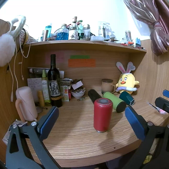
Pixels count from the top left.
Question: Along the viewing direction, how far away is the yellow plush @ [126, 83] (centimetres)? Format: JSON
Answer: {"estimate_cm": 53}

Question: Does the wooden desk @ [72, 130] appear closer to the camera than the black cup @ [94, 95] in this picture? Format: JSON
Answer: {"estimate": true}

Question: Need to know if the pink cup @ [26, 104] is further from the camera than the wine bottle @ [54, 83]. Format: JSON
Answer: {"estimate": false}

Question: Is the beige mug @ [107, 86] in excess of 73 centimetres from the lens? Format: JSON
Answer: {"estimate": false}

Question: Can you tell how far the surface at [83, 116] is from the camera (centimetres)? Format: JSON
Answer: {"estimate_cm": 36}

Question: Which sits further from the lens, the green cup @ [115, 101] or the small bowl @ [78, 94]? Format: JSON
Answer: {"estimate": "small bowl"}

